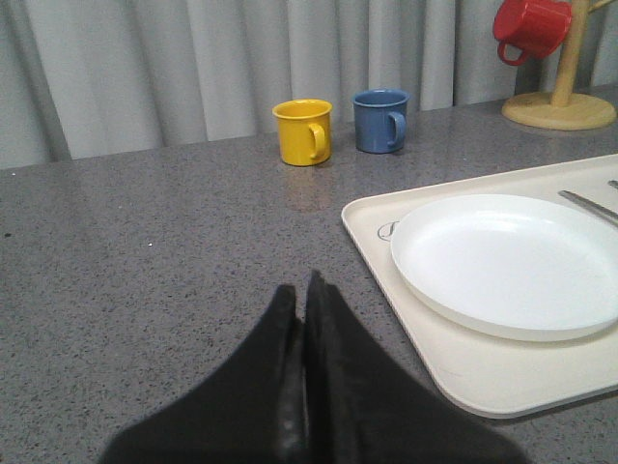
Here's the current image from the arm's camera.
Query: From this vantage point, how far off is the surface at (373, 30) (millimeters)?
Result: About 701 millimeters
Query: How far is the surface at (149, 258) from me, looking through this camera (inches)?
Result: About 17.5 inches
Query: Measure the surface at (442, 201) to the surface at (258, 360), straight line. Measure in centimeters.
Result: About 40.0 centimeters
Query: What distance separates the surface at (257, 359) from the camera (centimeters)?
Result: About 8.2 centimeters
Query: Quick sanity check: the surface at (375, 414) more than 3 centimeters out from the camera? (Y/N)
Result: Y
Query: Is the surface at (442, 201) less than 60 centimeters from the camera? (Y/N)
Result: Y
